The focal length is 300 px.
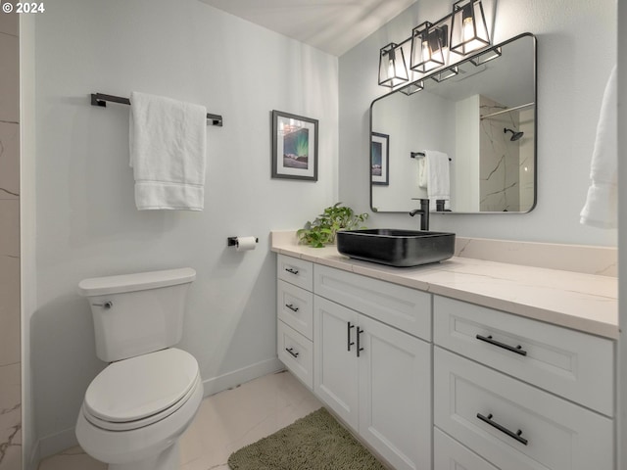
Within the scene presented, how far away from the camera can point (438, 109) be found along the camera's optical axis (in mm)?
1615

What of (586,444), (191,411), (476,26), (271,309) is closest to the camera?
(586,444)

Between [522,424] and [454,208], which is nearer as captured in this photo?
[522,424]

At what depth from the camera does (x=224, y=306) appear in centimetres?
183

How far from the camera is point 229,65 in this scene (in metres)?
1.79

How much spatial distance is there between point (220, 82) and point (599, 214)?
1838 millimetres

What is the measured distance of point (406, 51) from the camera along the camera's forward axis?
5.76 feet

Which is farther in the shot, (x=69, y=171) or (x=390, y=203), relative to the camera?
(x=390, y=203)

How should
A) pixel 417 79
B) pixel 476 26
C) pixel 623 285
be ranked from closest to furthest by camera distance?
pixel 623 285 → pixel 476 26 → pixel 417 79

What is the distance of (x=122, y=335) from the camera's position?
133cm

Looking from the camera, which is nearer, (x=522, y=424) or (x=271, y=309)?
(x=522, y=424)

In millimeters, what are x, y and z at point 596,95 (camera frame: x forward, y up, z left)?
(1073, 505, -1022)

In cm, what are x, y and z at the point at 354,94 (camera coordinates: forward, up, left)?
(213, 101, -29)

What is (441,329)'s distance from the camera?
0.95 meters

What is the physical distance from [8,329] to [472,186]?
197 cm

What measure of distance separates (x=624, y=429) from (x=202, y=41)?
2202 millimetres

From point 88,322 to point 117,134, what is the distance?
0.93m

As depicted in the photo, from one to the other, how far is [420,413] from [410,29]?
194 centimetres

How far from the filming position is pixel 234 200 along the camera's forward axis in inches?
71.9

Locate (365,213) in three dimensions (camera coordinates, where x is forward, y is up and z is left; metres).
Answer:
(2.04, 0.14, -0.36)

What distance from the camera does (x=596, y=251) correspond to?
3.49ft

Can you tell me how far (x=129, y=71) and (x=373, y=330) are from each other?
1.72 metres

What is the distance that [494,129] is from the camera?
1.38m
